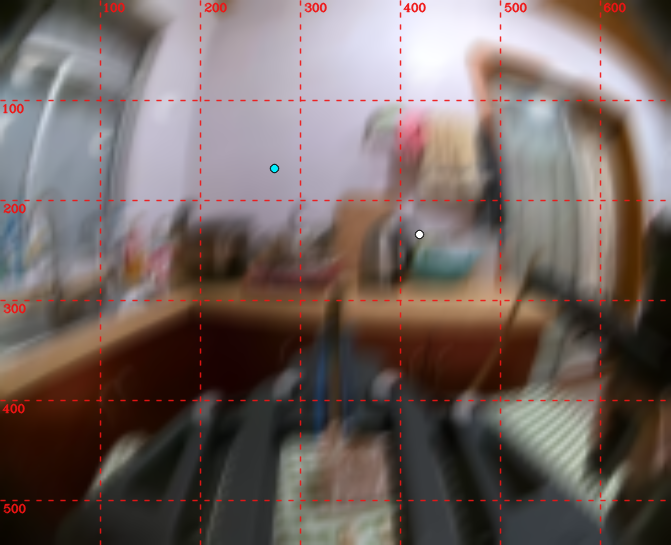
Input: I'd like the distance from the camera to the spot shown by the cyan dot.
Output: Approximately 123.2 cm.
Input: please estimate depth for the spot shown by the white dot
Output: The spot shown by the white dot sits about 115.1 cm away.
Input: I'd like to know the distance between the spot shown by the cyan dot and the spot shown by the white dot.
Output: roughly 79.5 cm
